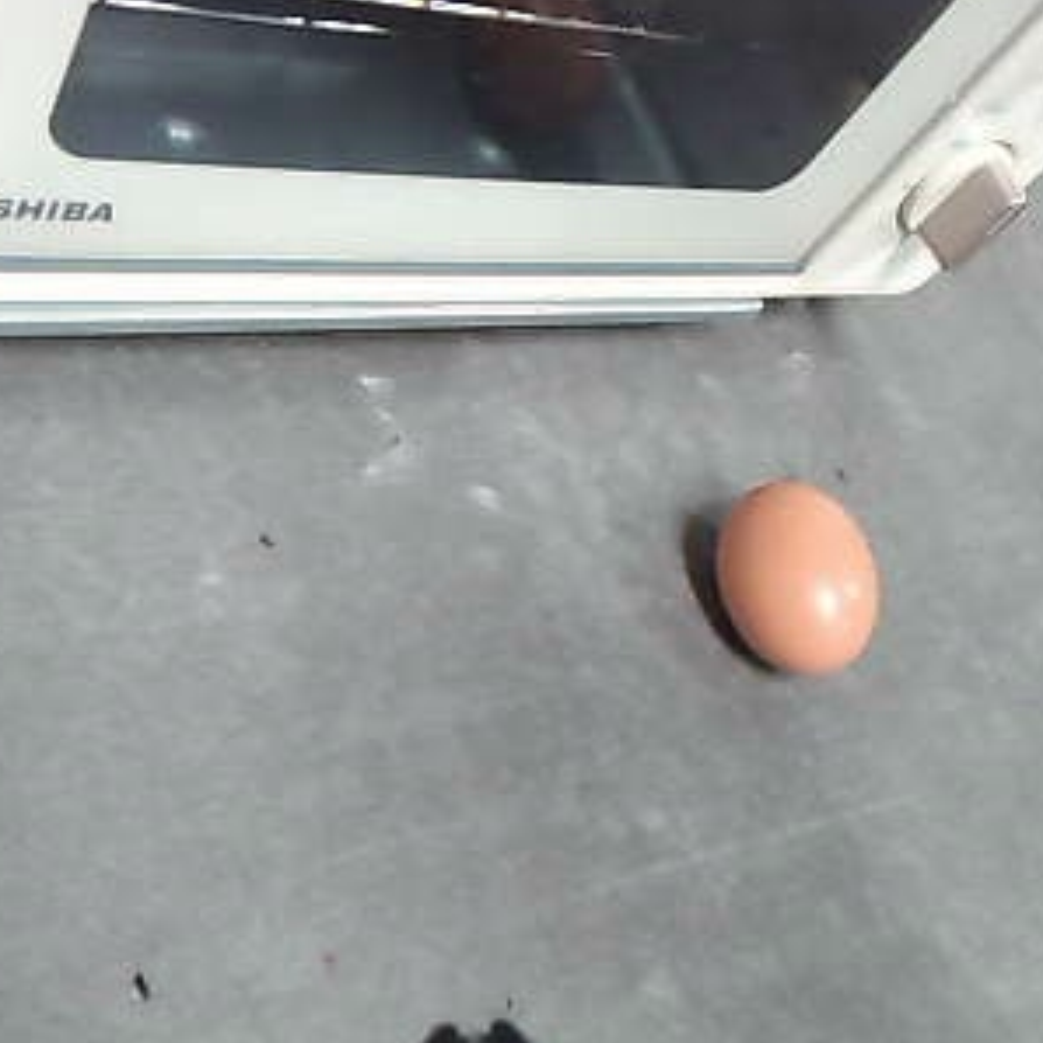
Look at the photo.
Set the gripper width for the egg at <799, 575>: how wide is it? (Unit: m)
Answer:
approximately 0.045 m
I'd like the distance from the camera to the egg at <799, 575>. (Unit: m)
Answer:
approximately 0.451 m
